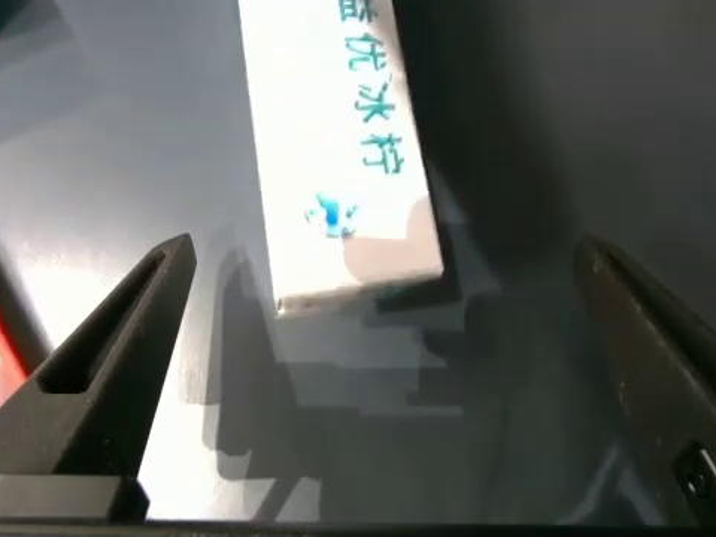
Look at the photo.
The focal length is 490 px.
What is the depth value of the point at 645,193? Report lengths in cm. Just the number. 18.2
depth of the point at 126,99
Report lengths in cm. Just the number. 15.8
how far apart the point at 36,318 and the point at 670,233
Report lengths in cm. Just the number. 21.4
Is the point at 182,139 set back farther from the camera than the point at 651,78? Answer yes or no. no
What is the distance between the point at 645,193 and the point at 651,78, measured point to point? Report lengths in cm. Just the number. 4.7
